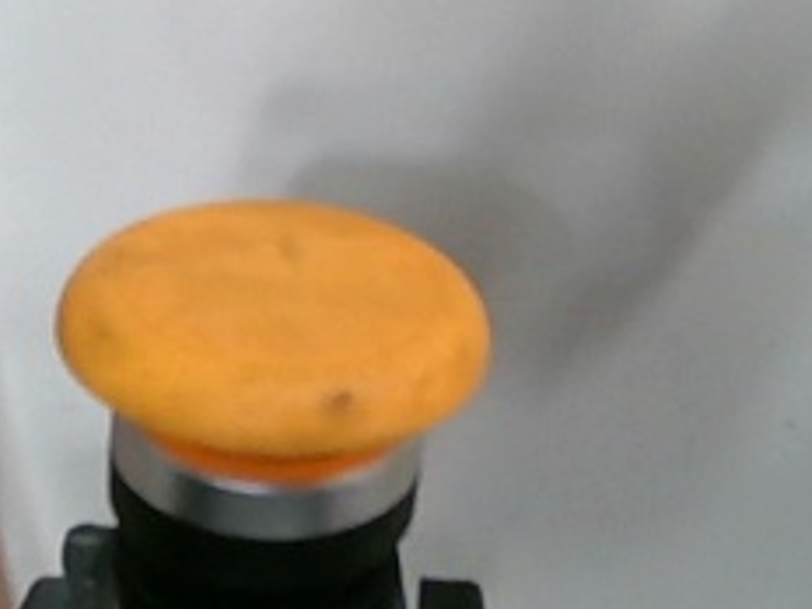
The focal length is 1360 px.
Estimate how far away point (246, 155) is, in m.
0.18
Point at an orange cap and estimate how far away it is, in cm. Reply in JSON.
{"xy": [278, 337], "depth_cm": 11.8}
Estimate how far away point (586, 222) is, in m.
0.19
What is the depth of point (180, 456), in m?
0.12
